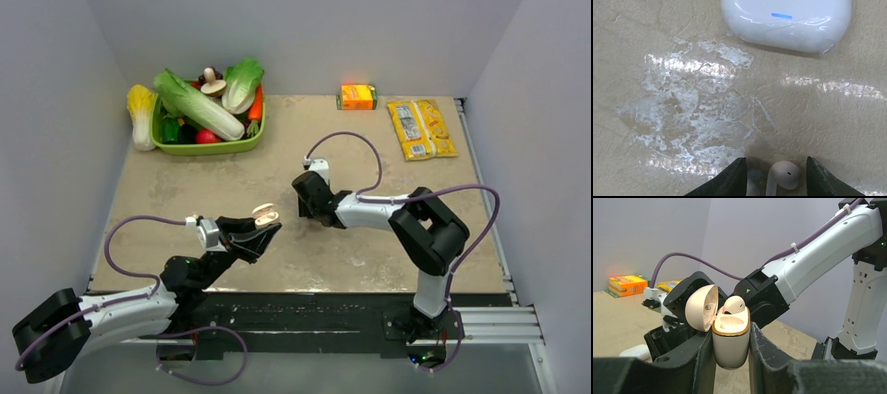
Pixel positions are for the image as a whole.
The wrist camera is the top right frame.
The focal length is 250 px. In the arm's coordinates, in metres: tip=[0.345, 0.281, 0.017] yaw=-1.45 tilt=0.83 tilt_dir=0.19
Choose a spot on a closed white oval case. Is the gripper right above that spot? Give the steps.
Closed white oval case: at (787, 5)
Going straight down, the gripper lands at: (776, 162)
Offset right in the picture ≈ 0.008 m
Offset up in the picture ≈ 0.081 m
Picture right, in the arm's axes = (cos(yaw), sin(yaw)) = (cos(-1.45), sin(-1.45)) = (0.121, -0.993)
Picture up, in the arm's axes = (-sin(yaw), cos(yaw)) = (0.993, 0.121)
Move = offset right * picture right + offset up * picture up = 0.008 * (0.121, -0.993) + 0.081 * (0.993, 0.121) = (0.081, 0.002) m
New position = tip + move = (0.345, 0.281) + (0.081, 0.002) = (0.426, 0.283) m
Length of the move = sqrt(0.081^2 + 0.002^2) = 0.081 m
Lined up (within 0.02 m)? 0.081 >= 0.02, so no
